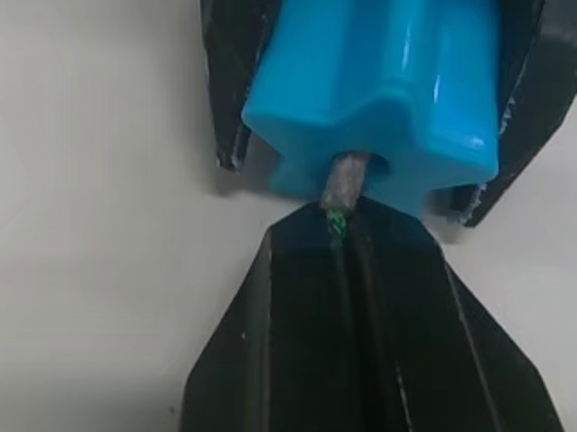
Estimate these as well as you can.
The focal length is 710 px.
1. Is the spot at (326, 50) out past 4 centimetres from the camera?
yes
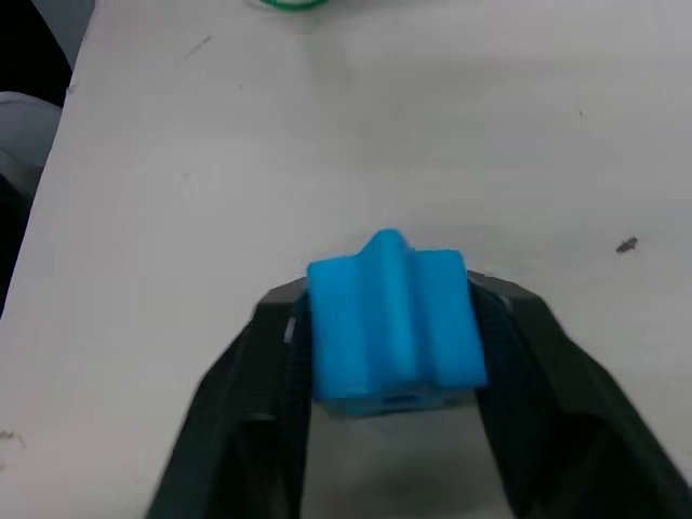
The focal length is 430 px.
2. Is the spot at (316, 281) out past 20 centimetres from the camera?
no
